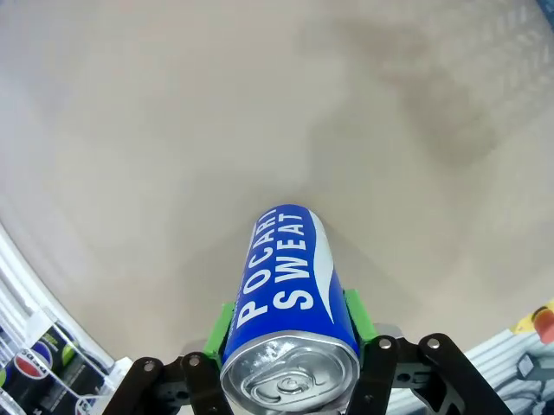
* **camera depth of the spot at pixel (401, 376) (centimetres):** 10
* **the spot at pixel (479, 193) depth estimate (centimetres):** 19
* **the spot at pixel (546, 135) camera range (centimetres):** 17
* **range to the spot at pixel (344, 166) (centimetres):** 20
* **depth of the spot at pixel (396, 139) (centimetres):** 19
* **camera depth of the spot at pixel (202, 24) (centimetres):** 18
* **depth of the spot at pixel (138, 27) (centimetres):** 18
